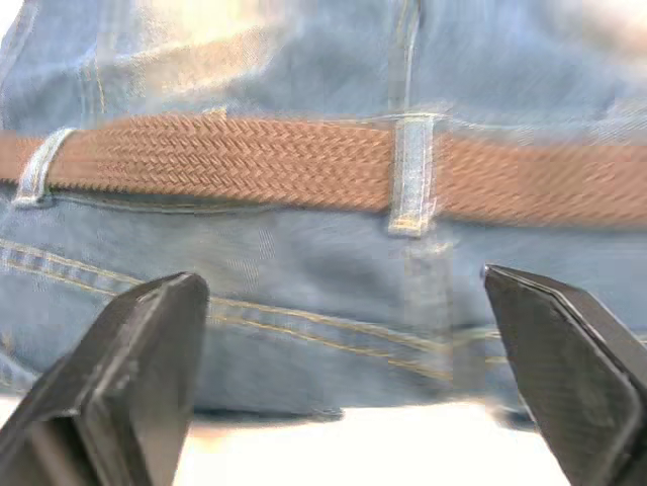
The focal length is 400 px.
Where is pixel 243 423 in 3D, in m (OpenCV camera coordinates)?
(-0.023, 0.055, 0.114)

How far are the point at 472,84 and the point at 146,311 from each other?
0.404 ft

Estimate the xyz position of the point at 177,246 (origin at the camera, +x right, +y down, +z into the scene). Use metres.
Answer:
(-0.045, 0.004, 0.124)

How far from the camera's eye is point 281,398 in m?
0.110

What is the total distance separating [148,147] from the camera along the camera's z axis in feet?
0.431

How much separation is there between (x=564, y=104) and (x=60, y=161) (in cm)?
17.4

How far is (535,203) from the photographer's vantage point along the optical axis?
11.2cm

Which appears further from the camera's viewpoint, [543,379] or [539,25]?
[539,25]

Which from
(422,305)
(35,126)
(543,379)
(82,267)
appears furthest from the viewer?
(35,126)

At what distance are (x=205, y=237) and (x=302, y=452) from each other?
71 mm

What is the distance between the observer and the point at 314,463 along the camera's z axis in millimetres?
114

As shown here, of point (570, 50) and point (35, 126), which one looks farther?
point (35, 126)

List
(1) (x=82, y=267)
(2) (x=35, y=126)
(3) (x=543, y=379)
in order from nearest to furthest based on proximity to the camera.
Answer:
(3) (x=543, y=379), (1) (x=82, y=267), (2) (x=35, y=126)

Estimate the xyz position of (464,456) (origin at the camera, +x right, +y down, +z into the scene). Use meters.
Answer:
(0.040, 0.062, 0.109)

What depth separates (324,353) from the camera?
0.357 ft

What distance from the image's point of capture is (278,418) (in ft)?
0.366

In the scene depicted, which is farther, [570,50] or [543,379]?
[570,50]

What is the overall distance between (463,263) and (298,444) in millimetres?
71

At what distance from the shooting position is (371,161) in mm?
118

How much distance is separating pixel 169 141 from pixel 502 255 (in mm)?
108

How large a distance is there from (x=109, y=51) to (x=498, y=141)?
16.9 centimetres

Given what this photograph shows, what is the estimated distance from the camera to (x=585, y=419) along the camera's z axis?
2.50 inches

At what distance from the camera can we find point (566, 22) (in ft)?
0.424
